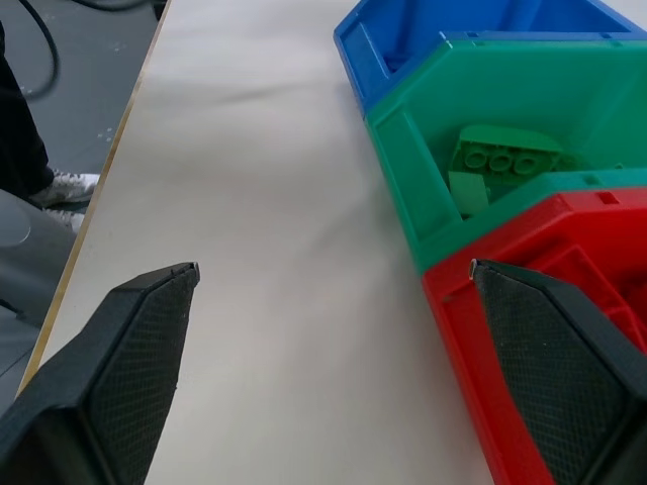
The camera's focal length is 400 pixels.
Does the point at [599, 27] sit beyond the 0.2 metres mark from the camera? yes
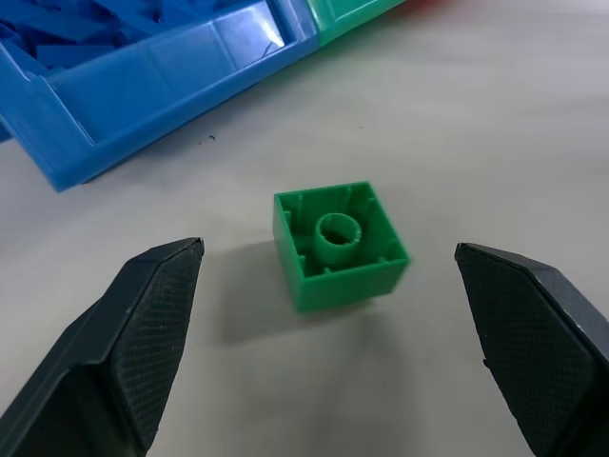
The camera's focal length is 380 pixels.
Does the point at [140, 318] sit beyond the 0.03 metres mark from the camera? yes
